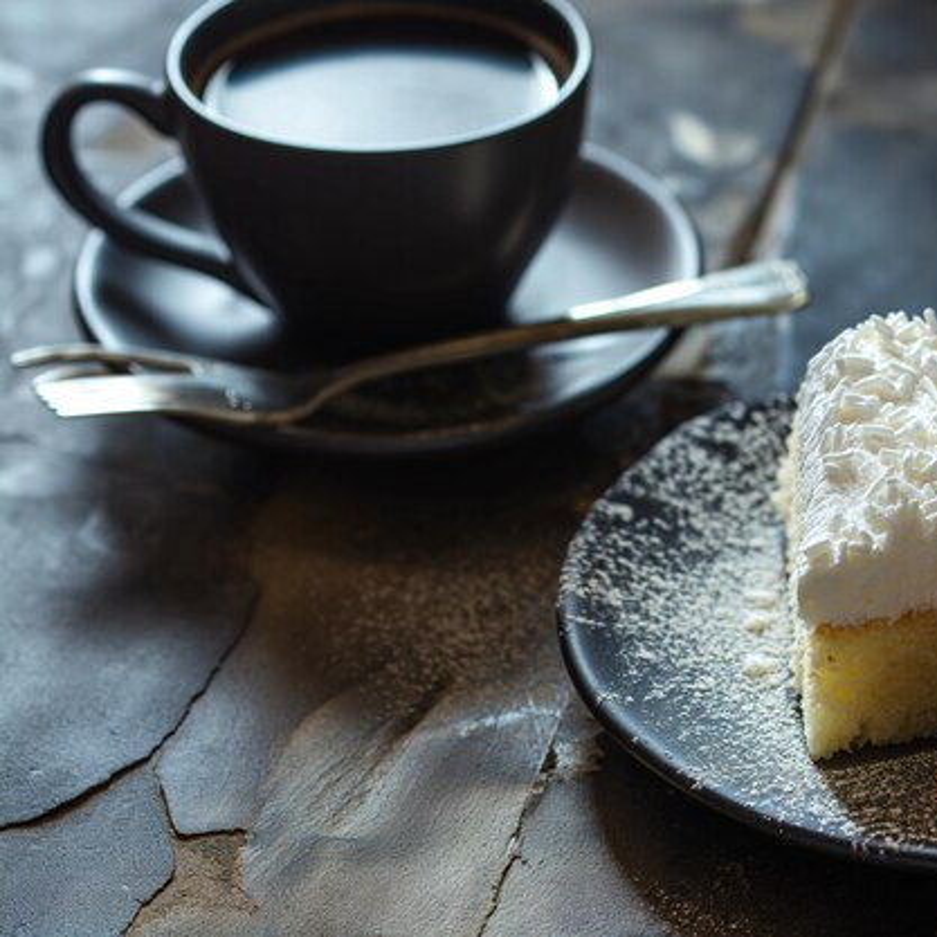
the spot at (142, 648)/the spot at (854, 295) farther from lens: the spot at (854, 295)
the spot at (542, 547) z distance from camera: 55.8 centimetres
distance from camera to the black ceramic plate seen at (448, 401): 57.6 centimetres
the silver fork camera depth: 56.2 centimetres
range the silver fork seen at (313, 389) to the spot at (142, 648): 6.7 centimetres
